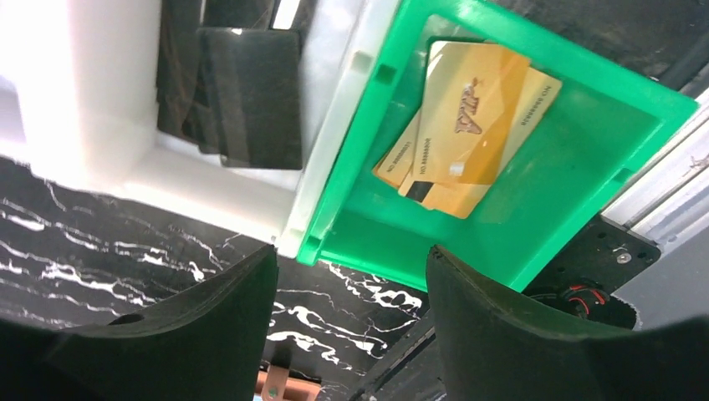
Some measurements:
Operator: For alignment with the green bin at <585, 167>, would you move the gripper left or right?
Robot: right
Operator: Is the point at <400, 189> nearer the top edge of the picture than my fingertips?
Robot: yes
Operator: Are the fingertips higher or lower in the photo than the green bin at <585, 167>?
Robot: lower
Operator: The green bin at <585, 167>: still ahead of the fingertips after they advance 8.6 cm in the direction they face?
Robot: no
